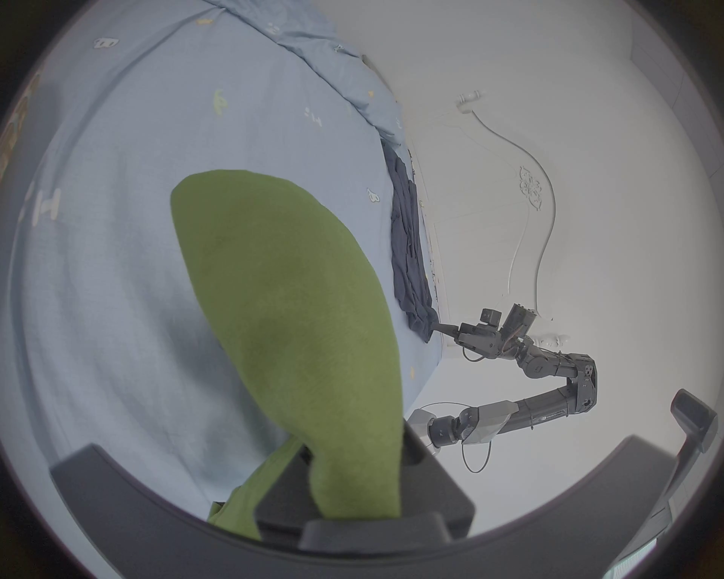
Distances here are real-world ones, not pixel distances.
From the point at (419, 140) to the point at (522, 266) it is 88.7cm.
From the point at (378, 255) to the point at (507, 251) it is 69.1cm.
From the point at (452, 268) to the point at (390, 265) it is 53.5cm.
